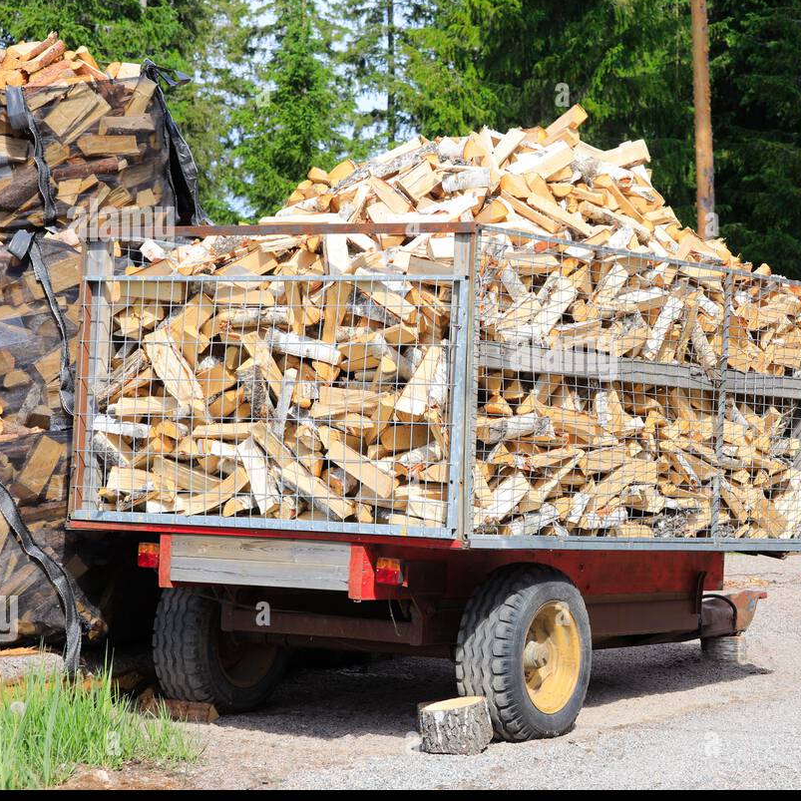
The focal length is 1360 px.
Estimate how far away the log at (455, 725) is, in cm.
631.2
